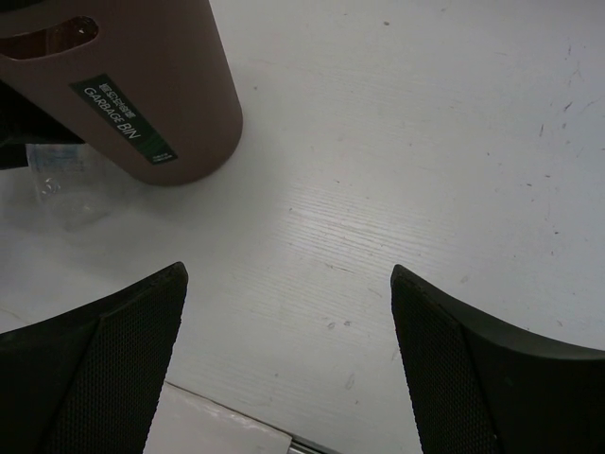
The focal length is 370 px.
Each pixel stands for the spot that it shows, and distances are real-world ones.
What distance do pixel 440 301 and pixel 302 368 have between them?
0.858 feet

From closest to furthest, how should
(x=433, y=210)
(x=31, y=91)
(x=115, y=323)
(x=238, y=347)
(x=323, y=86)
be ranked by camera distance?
(x=115, y=323), (x=31, y=91), (x=238, y=347), (x=433, y=210), (x=323, y=86)

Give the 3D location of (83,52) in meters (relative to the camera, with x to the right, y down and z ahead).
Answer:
(-0.136, -0.112, 0.228)

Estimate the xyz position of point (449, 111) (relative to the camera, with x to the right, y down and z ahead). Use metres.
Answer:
(0.164, -0.136, 0.413)

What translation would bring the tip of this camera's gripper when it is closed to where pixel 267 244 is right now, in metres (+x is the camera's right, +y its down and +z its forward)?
(-0.030, -0.004, 0.234)

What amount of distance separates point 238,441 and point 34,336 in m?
0.295

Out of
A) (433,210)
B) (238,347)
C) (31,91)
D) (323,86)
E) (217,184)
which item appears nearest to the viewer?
(31,91)

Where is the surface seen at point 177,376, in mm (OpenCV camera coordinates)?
(-120, 137, 350)

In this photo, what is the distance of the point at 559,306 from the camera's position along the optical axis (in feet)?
1.095

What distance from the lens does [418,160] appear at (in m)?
0.397

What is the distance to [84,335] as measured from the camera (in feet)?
0.267

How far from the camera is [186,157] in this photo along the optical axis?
1.206 ft

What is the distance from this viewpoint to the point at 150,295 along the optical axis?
11.5 cm

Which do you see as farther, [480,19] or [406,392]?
[480,19]

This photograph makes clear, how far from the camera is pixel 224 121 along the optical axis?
0.374 metres

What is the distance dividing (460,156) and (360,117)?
11.8cm

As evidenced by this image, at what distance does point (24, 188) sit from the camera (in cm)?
44.0

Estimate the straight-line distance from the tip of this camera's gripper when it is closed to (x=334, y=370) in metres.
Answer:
0.220

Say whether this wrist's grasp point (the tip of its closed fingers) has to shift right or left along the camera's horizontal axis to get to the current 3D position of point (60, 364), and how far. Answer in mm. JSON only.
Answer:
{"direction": "left", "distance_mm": 42}

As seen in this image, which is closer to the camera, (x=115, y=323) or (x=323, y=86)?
(x=115, y=323)

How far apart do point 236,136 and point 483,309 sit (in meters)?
0.309

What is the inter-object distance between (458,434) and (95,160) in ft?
1.562

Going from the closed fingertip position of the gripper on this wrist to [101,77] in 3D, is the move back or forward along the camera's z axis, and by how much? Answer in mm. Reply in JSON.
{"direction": "forward", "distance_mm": 97}

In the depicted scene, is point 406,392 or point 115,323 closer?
point 115,323

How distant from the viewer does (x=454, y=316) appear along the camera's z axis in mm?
93

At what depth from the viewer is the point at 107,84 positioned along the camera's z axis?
254 mm

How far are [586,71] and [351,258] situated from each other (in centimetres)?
34.4
